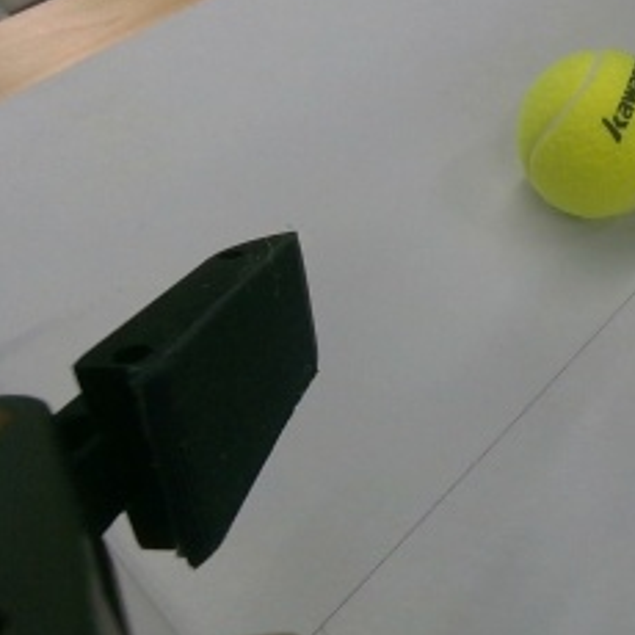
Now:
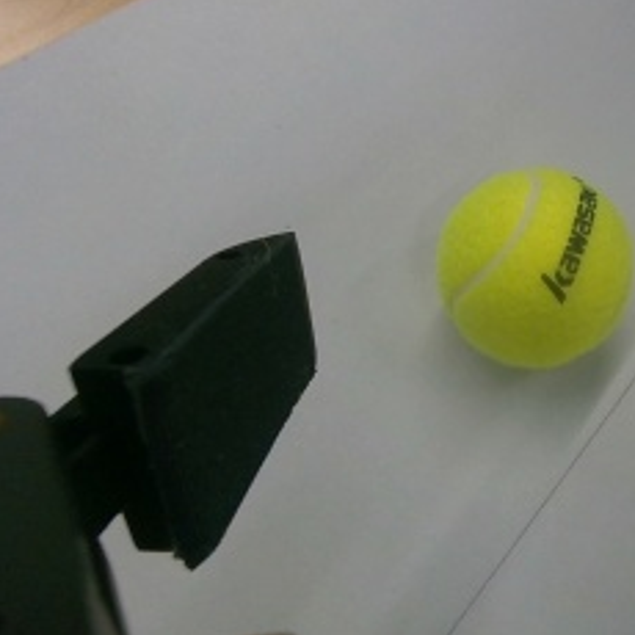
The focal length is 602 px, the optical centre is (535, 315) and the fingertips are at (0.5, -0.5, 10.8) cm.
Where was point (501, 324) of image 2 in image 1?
[568, 162]
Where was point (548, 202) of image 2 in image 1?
[608, 65]
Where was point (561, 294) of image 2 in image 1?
[618, 134]
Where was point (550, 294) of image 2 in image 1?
[609, 134]
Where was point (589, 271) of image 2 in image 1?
out of view
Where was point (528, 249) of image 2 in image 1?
[591, 99]
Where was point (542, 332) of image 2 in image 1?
[602, 169]
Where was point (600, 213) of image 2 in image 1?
out of view
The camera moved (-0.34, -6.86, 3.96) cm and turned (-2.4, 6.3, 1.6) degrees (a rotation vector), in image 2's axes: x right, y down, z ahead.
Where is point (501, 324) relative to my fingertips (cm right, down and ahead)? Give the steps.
Match in image 1: (568, 162)
Lens distortion: small
With the camera's turn undone = (568, 162) rotated by (2.4, -6.3, -1.6) degrees = (497, 135)
Shift in y = 135 − 324 = -189 px
Pixels from centre = 135 − 315 = -180 px
Depth = (focal length × move down − pixels from centre × move ahead) / shift = (602 × (-6.86) − (-180) × 3.96) / (-189) = (-4129.72 − (-712.8)) / (-189) = -3416.92 / (-189) = 18.1 cm
Right of the camera = (x − centre x) × depth / focal length = (501 − 535) × 18.1 / 602 = -1.0 cm
Down from the camera = (y − centre y) × depth / focal length = (324 − 315) × 18.1 / 602 = 0.3 cm
Offset = (right, down, depth) − fingertips = (-1.0, 0.3, 18.1) − (0.5, -0.5, 10.8) = (-1.5, 0.8, 7.3) cm
Between the fingers? no
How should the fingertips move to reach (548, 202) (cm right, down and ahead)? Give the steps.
Match in image 1: (608, 65)
Lens distortion: small
With the camera's turn undone = (608, 65) rotated by (2.4, -6.3, -1.6) degrees = (535, 36)
Shift in y = 36 − 202 = -166 px
Pixels from centre = 36 − 315 = -279 px
Depth = (focal length × move down − pixels from centre × move ahead) / shift = (602 × (-6.86) − (-279) × 3.96) / (-166) = (-4129.72 − (-1104.84)) / (-166) = -3024.88 / (-166) = 18.2 cm
Right of the camera = (x − centre x) × depth / focal length = (548 − 535) × 18.2 / 602 = 0.4 cm
Down from the camera = (y − centre y) × depth / focal length = (202 − 315) × 18.2 / 602 = -3.4 cm
Offset = (right, down, depth) − fingertips = (0.4, -3.4, 18.2) − (0.5, -0.5, 10.8) = (-0.1, -2.9, 7.4) cm
Between the fingers? no
